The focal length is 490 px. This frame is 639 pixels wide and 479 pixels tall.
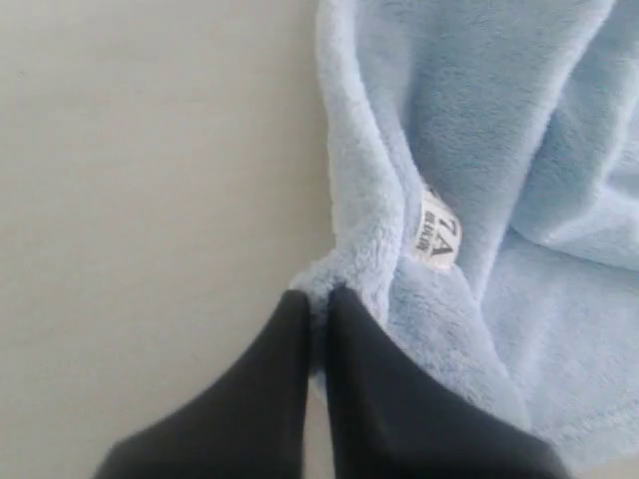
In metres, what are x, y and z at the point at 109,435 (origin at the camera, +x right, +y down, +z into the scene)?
(-0.072, 0.075, 0.171)

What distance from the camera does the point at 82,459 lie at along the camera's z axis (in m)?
0.168

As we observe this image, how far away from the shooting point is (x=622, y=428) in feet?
0.762

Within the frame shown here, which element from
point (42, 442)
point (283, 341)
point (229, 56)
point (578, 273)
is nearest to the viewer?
point (283, 341)

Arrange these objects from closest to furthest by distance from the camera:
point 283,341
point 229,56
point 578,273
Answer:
point 283,341 → point 229,56 → point 578,273

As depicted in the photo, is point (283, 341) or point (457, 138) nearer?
point (283, 341)

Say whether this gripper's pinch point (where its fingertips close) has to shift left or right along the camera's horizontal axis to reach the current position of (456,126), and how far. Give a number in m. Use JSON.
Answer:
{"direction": "right", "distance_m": 0.052}

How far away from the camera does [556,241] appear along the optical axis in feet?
0.686

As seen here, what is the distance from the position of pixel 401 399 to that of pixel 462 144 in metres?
0.139

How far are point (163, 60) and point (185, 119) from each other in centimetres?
2.3

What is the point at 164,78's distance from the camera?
184 millimetres

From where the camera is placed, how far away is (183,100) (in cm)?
18.6

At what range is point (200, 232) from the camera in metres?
0.185

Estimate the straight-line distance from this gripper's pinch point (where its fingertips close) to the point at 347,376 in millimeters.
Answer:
40

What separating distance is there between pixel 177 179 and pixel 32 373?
81mm

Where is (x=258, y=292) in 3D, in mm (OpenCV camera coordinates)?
(-23, 29, 191)

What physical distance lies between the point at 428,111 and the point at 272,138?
0.063 metres

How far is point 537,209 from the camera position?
20.0 cm

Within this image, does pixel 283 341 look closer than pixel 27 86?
Yes

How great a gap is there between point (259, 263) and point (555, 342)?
0.142 m

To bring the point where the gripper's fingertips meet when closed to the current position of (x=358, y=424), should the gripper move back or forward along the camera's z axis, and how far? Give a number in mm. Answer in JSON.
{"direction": "back", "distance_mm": 55}

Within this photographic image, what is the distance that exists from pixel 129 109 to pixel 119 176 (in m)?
0.025

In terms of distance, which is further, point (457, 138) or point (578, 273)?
point (578, 273)

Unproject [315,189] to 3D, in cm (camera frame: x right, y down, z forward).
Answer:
(-0.1, -1.2, 20.2)

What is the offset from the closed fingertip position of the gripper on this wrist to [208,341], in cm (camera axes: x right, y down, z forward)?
(-4.3, 1.5, 6.4)

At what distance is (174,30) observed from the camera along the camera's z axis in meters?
0.186

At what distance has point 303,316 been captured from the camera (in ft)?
0.329
